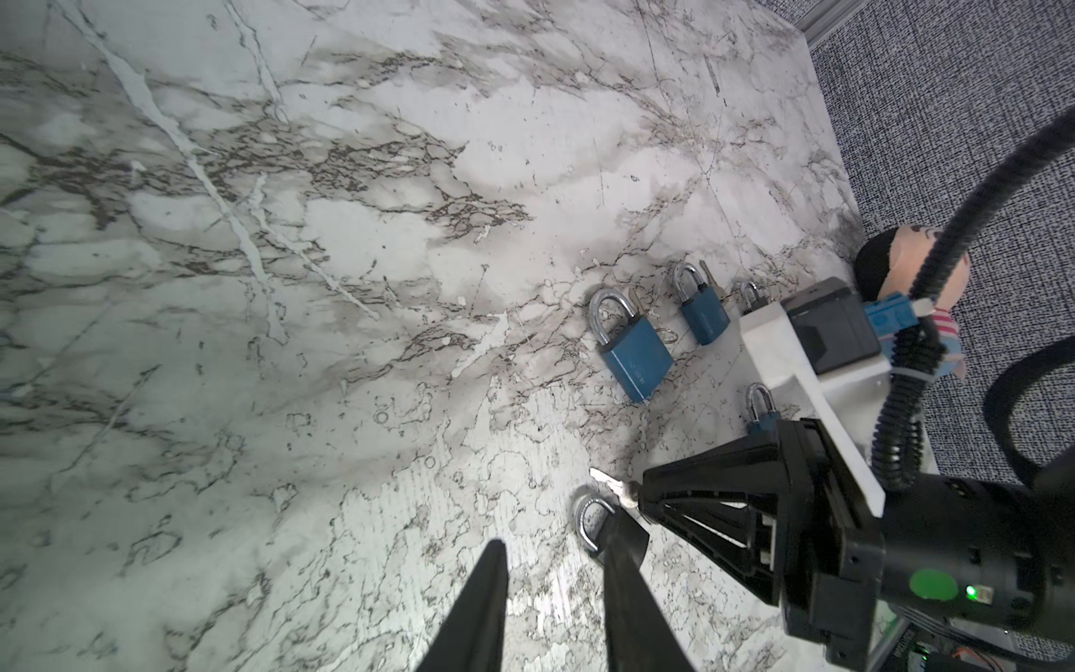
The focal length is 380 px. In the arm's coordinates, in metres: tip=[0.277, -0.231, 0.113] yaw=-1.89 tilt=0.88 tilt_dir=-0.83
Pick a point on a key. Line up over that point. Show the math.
Key: pixel (625, 491)
Where the gripper would land: (437, 511)
Error right in the picture ≈ 0.118 m
Error up in the picture ≈ 0.003 m
Picture right, in the arm's axes = (cos(yaw), sin(yaw)) = (cos(-1.89), sin(-1.89)) = (-0.314, -0.949)
Picture up, in the arm's axes = (-sin(yaw), cos(yaw)) = (0.949, -0.314)
Move = error right × picture right + error up × picture up = 0.118 × (-0.314, -0.949) + 0.003 × (0.949, -0.314) = (-0.034, -0.113) m
Target = tip + move = (0.277, -0.231) + (-0.034, -0.113) = (0.243, -0.344) m
Distance to move = √((-0.034)² + (-0.113)²) = 0.118 m
Lined up before moving (within 0.02 m)? 0.118 ≥ 0.02, so no
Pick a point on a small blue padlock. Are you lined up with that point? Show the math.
Small blue padlock: pixel (636, 355)
Where the gripper would land: (437, 511)
Error right in the picture ≈ 0.119 m
Error up in the picture ≈ 0.083 m
Picture right, in the arm's axes = (cos(yaw), sin(yaw)) = (cos(-1.89), sin(-1.89)) = (-0.314, -0.949)
Picture up, in the arm's axes = (-sin(yaw), cos(yaw)) = (0.949, -0.314)
Move = error right × picture right + error up × picture up = 0.119 × (-0.314, -0.949) + 0.083 × (0.949, -0.314) = (0.041, -0.139) m
Target = tip + move = (0.277, -0.231) + (0.041, -0.139) = (0.318, -0.370) m
Distance to move = √(0.041² + (-0.139)²) = 0.145 m
Lined up (within 0.02 m)? 0.145 ≥ 0.02, so no
